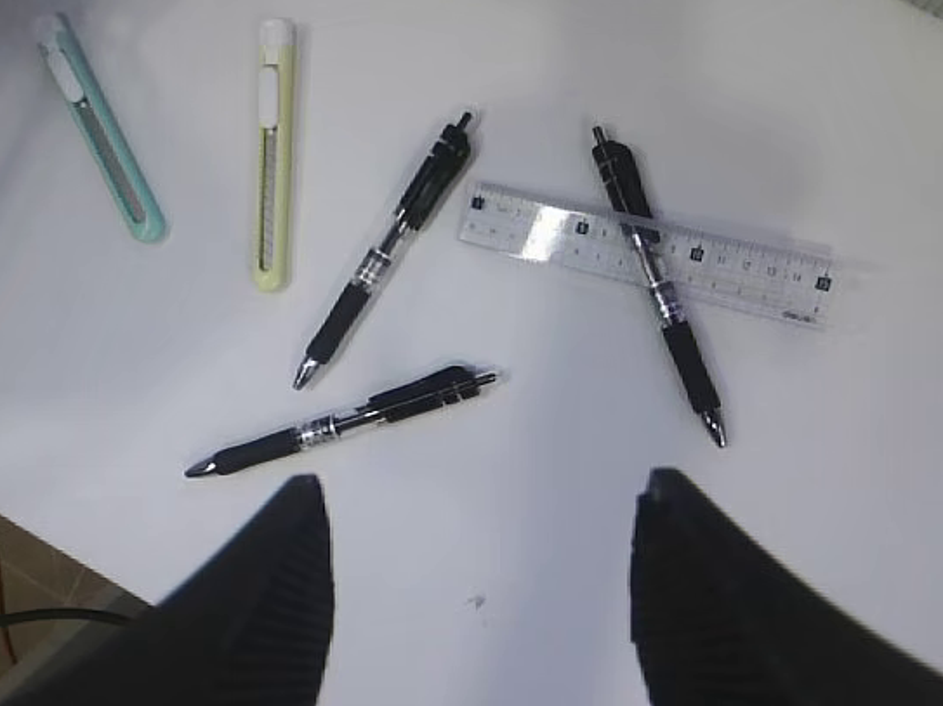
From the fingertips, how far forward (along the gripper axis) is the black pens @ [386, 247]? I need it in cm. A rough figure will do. 27 centimeters.
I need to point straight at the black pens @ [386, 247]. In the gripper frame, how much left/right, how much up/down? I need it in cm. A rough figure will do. Left: 4 centimeters; down: 6 centimeters.
